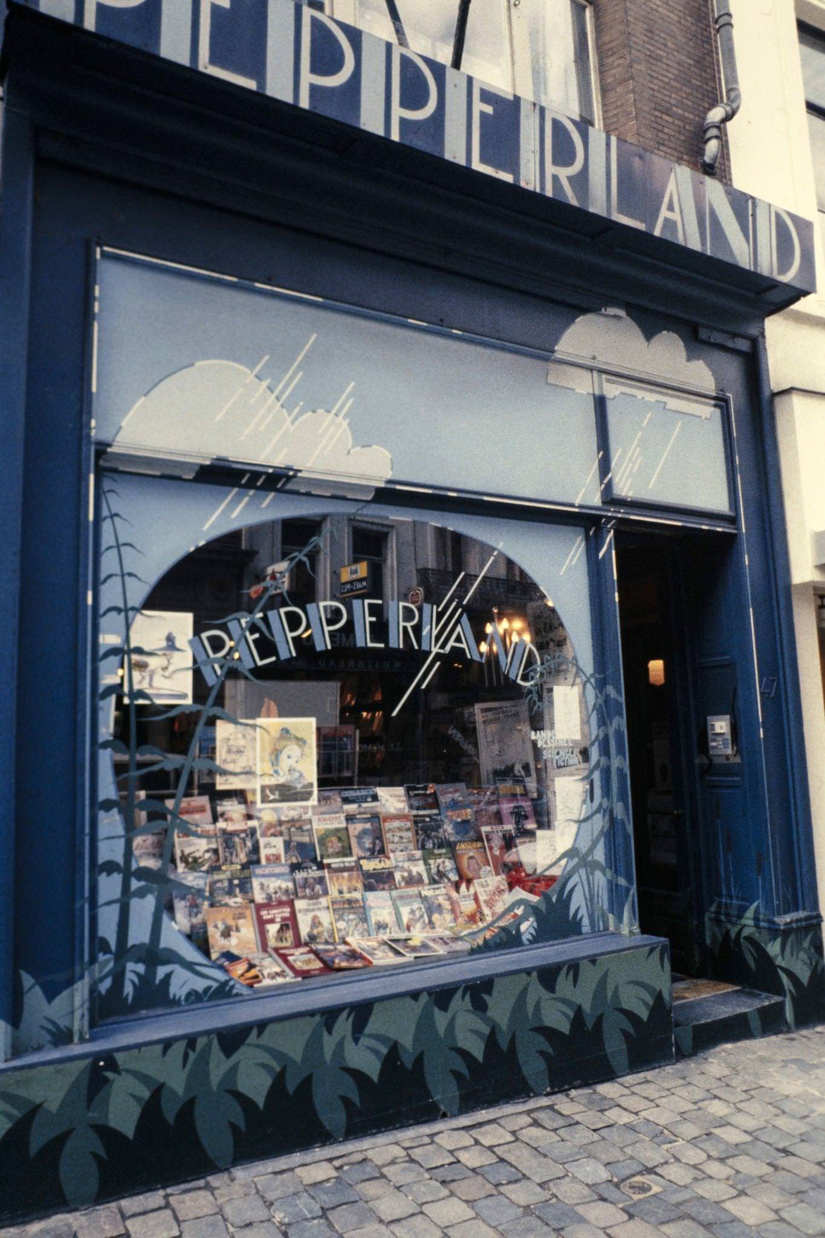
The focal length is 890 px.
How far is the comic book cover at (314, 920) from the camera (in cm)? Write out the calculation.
Edge pixels: (311, 898), (318, 944)
Actual size ≈ 23.3 cm
Size in pixels = √((318 − 311)² + (944 − 898)²) = 47 px
Distance = focal length × actual size ÷ size in pixels = 890 × 23.3 ÷ 47 = 441.2 cm
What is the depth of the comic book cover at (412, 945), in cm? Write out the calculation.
Edge pixels: (385, 939), (445, 954)
Actual size ≈ 32.3 cm
Size in pixels = √((445 − 385)² + (954 − 939)²) = 62 px
Distance = focal length × actual size ÷ size in pixels = 890 × 32.3 ÷ 62 = 463.7 cm
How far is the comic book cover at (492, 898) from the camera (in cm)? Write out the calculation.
Edge pixels: (478, 878), (493, 919)
Actual size ≈ 24.1 cm
Size in pixels = √((493 − 478)² + (919 − 878)²) = 44 px
Distance = focal length × actual size ÷ size in pixels = 890 × 24.1 ÷ 44 = 487.5 cm
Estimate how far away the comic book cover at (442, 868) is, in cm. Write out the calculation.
Edge pixels: (437, 849), (444, 884)
Actual size ≈ 19.7 cm
Size in pixels = √((444 − 437)² + (884 − 849)²) = 36 px
Distance = focal length × actual size ÷ size in pixels = 890 × 19.7 ÷ 36 = 487.0 cm
